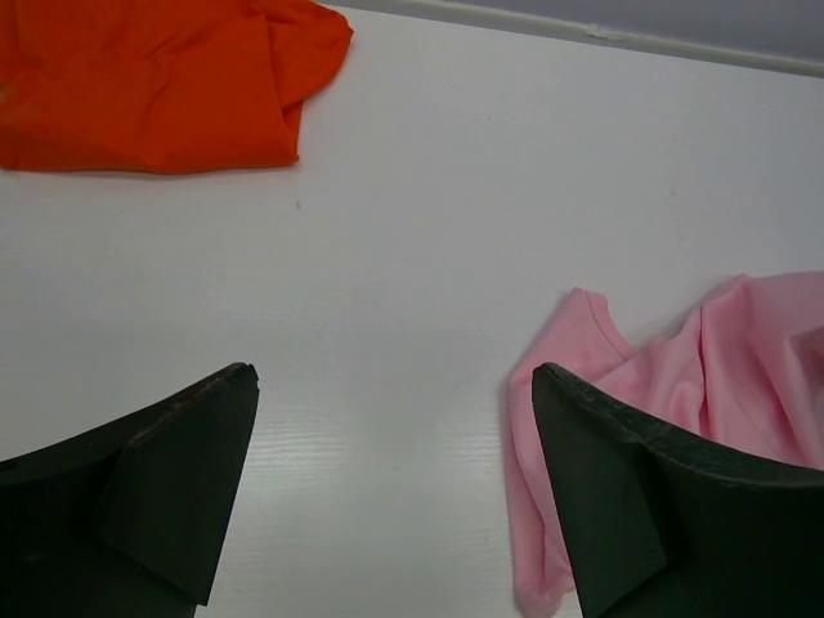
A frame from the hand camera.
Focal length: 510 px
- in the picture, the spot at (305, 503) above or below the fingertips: Below
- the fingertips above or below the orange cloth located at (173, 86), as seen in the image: Below
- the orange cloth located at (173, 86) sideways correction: Left: 195 millimetres
